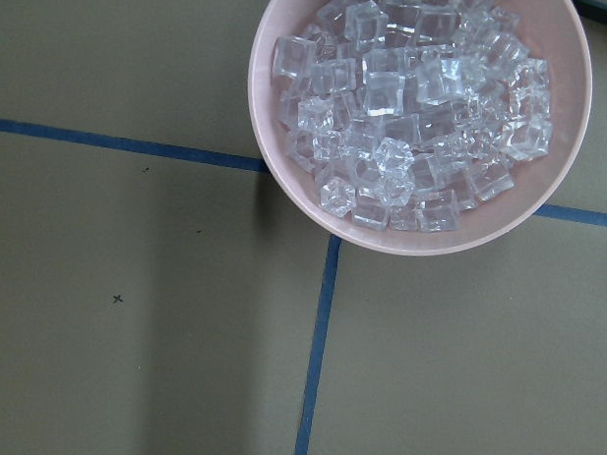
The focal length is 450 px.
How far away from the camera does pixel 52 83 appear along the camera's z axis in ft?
1.219

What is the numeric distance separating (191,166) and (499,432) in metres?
0.335

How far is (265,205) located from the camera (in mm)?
371

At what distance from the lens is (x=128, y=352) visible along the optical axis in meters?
0.376

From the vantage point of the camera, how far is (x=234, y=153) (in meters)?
0.371

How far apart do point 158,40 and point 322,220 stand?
21.3cm

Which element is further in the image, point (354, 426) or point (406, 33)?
point (354, 426)

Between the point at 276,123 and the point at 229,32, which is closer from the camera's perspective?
the point at 276,123

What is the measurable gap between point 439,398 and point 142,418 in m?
0.246

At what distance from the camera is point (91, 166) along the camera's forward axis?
373mm

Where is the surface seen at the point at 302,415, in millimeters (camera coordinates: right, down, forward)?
(-1, 155, 375)

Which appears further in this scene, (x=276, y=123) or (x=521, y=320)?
(x=521, y=320)

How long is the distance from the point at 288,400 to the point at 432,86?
0.874 ft

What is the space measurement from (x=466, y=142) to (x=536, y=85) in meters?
0.058

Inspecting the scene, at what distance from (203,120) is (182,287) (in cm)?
13.8

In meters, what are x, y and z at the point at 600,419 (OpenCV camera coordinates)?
(0.246, 0.159, 0.372)

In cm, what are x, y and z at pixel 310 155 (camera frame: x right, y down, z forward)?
(0.5, -5.0, 31.7)

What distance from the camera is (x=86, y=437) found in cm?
37.8

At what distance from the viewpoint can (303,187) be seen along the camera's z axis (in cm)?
31.0

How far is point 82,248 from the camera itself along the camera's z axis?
374mm

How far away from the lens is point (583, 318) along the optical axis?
370mm
